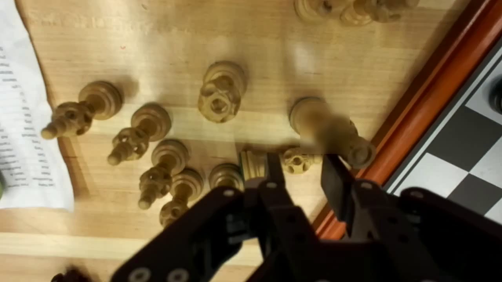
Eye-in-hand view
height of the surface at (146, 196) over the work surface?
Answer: 6.2 centimeters
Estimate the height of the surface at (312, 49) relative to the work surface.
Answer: 0.0 centimeters
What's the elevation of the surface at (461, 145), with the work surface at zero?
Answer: 2.0 centimeters
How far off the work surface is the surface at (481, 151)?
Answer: 1.9 centimeters
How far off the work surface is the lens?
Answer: 20.8 centimeters
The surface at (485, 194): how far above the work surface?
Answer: 1.9 centimeters
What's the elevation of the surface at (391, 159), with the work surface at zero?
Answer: 2.0 centimeters
